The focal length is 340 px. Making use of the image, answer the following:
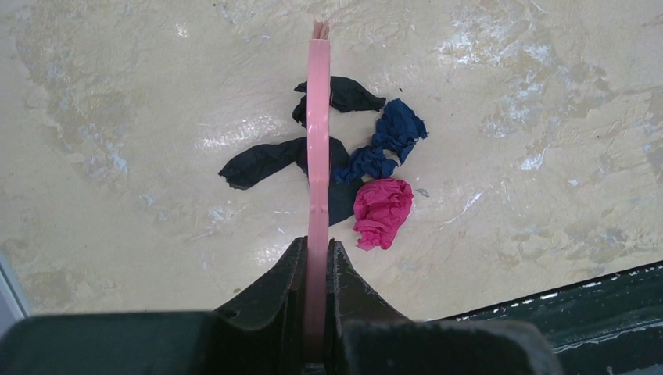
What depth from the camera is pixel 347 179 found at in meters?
0.315

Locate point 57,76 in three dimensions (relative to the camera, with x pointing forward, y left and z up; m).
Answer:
(0.313, 0.263, 0.108)

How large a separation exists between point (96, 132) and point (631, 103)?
0.514 meters

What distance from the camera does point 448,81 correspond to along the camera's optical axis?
1.026 ft

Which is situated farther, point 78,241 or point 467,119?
point 78,241

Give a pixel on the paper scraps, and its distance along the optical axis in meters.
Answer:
(367, 168), 0.310 meters

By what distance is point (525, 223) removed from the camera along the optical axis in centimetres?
33.9

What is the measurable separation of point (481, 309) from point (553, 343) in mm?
91

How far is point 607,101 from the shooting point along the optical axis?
0.316 m

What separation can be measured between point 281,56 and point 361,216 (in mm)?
166

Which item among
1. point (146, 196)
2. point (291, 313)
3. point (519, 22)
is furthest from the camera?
point (146, 196)

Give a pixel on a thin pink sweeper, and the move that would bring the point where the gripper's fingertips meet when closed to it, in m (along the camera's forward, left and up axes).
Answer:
[317, 133], offset (-0.002, 0.000, 0.049)

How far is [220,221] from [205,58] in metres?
0.156

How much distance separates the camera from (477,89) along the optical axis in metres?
0.314

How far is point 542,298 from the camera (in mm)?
352

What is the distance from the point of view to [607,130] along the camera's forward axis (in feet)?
1.054

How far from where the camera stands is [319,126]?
0.147 metres

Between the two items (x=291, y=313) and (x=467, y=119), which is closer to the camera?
(x=291, y=313)

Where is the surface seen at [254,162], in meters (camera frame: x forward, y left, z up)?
(0.311, 0.076, 0.026)
